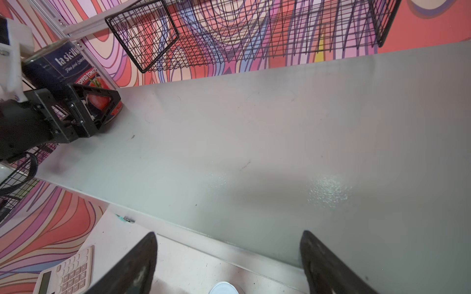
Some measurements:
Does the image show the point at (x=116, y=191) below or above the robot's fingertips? Above.
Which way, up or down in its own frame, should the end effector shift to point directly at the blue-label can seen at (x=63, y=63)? up
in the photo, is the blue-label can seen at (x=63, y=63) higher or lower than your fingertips Higher.
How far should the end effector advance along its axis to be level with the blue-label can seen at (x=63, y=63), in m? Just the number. 0.184
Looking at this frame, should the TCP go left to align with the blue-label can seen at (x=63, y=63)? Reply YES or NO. YES.
